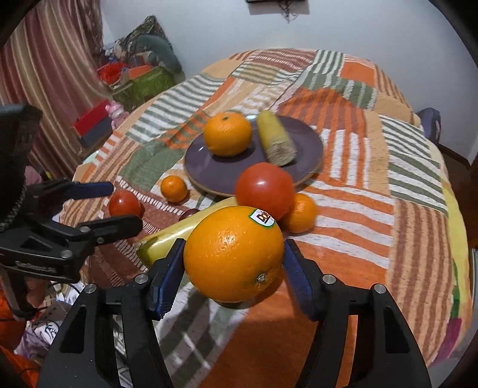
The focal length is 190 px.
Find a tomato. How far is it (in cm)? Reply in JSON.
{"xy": [264, 186], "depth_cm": 13.1}
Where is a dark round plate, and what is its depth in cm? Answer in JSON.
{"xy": [214, 174], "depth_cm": 23.4}
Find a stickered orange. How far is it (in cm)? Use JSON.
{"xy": [234, 249], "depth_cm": 8.7}
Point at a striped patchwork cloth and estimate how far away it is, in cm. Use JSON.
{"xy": [381, 190], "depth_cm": 17.7}
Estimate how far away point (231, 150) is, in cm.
23.3
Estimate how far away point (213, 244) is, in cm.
9.1
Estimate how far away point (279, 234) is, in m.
0.104
